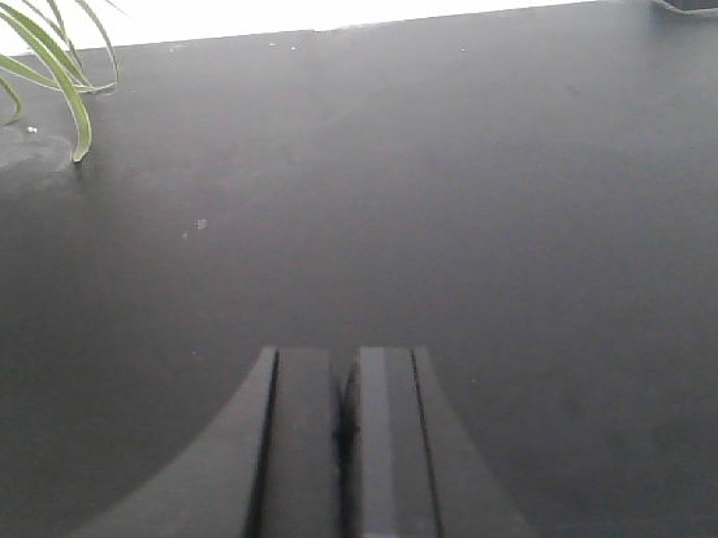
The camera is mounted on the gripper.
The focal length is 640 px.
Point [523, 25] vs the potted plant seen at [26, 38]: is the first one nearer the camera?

No

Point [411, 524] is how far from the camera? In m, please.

0.077 m

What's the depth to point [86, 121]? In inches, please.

22.3 in

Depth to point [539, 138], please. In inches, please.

20.3 in

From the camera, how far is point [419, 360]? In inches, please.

4.4 in

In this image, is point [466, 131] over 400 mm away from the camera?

Yes

